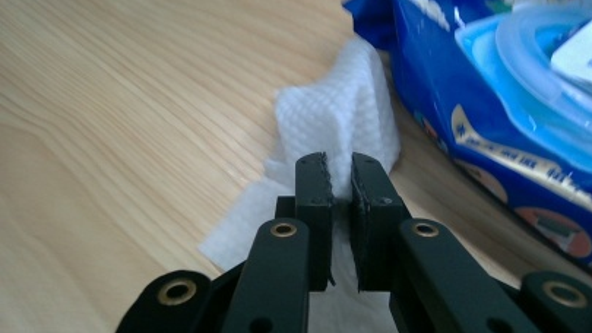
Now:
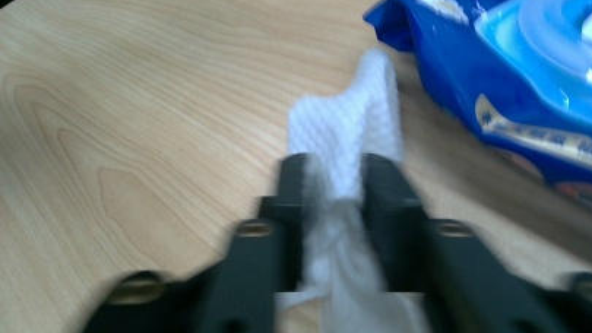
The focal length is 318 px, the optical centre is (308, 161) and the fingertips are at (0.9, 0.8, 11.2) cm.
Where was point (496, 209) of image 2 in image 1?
[451, 227]
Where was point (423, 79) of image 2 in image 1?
[397, 80]
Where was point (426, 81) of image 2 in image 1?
[402, 82]
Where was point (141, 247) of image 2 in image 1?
[28, 228]
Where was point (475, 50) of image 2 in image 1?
[456, 59]
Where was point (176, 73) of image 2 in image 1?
[113, 25]
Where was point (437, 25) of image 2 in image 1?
[422, 25]
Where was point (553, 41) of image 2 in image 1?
[527, 65]
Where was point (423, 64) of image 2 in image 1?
[402, 65]
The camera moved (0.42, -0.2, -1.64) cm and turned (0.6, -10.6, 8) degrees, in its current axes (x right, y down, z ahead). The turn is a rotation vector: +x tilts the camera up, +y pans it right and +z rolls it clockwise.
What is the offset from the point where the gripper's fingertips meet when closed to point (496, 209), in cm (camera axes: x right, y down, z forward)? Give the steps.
Match in image 1: (451, 227)
Lens distortion: small
Corrected for the turn = (451, 227) rotated by (-0.6, 10.6, -8) degrees = (539, 211)
Shift in x = 539 - 496 = 43 px
Pixels from centre = 539 - 308 = 231 px
Depth = (focal length · move right - pixels from centre · move ahead) / shift = (318 · 0.42 - 231 · (-1.64)) / 43 = (133.56 - (-378.84)) / 43 = 512.4 / 43 = 11.9 cm
Right of the camera = (x - centre x) · depth / focal length = (496 - 308) · 11.9 / 318 = 7.0 cm
Down from the camera = (y - centre y) · depth / focal length = (209 - 161) · 11.9 / 318 = 1.8 cm
From the fingertips = (right, down, depth) - fingertips = (7.0, 1.8, 11.9) - (0.9, 0.8, 11.2) = (6.1, 1.0, 0.7) cm
Between the fingers? no
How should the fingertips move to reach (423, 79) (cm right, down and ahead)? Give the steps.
Match in image 1: (397, 80)
Lens distortion: small
Corrected for the turn = (397, 80) rotated by (-0.6, 10.6, -8) degrees = (451, 61)
Shift in x = 451 - 423 = 28 px
Pixels from centre = 451 - 308 = 143 px
Depth = (focal length · move right - pixels from centre · move ahead) / shift = (318 · 0.42 - 143 · (-1.64)) / 28 = (133.56 - (-234.52)) / 28 = 368.08 / 28 = 13.1 cm
Right of the camera = (x - centre x) · depth / focal length = (423 - 308) · 13.1 / 318 = 4.7 cm
Down from the camera = (y - centre y) · depth / focal length = (79 - 161) · 13.1 / 318 = -3.4 cm
From the fingertips = (right, down, depth) - fingertips = (4.7, -3.4, 13.1) - (0.9, 0.8, 11.2) = (3.8, -4.2, 1.9) cm
Between the fingers? no
